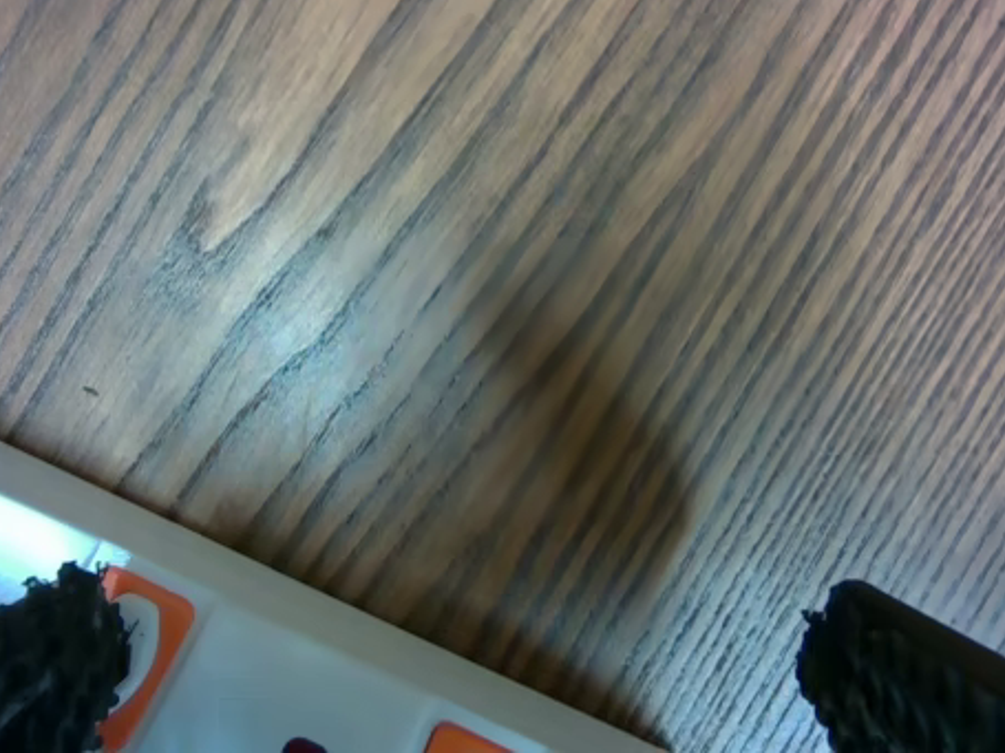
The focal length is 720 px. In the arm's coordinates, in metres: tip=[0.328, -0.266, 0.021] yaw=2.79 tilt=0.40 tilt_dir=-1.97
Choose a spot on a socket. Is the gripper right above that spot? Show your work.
Socket: at (332, 676)
Spot straight below the gripper: (474, 547)
Gap right in the picture ~ -0.021 m
Gap up in the picture ~ -0.013 m
Picture right, in the arm's axes = (cos(yaw), sin(yaw)) = (cos(2.79), sin(2.79)) = (-0.939, 0.344)
Picture up, in the arm's axes = (-sin(yaw), cos(yaw)) = (-0.344, -0.939)
Move = gap right * picture right + gap up * picture up = -0.021 * (-0.939, 0.344) + (-0.013) * (-0.344, -0.939) = (0.024, 0.005) m
Target = tip + move = (0.328, -0.266) + (0.024, 0.005) = (0.352, -0.261) m
Length of the move = sqrt(0.024**2 + 0.005**2) = 0.025 m
Lined up (within 0.02 m)? 0.025 >= 0.02, so no
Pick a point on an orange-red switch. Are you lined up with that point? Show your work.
Orange-red switch: at (142, 619)
Spot straight below the gripper: (474, 547)
Gap right in the picture ~ -0.049 m
Gap up in the picture ~ -0.004 m
Picture right, in the arm's axes = (cos(yaw), sin(yaw)) = (cos(2.79), sin(2.79)) = (-0.939, 0.344)
Picture up, in the arm's axes = (-sin(yaw), cos(yaw)) = (-0.344, -0.939)
Move = gap right * picture right + gap up * picture up = -0.049 * (-0.939, 0.344) + (-0.004) * (-0.344, -0.939) = (0.047, -0.013) m
Target = tip + move = (0.328, -0.266) + (0.047, -0.013) = (0.375, -0.279) m
Length of the move = sqrt(0.047**2 + (-0.013)**2) = 0.049 m
Lined up (within 0.02 m)? 0.049 >= 0.02, so no
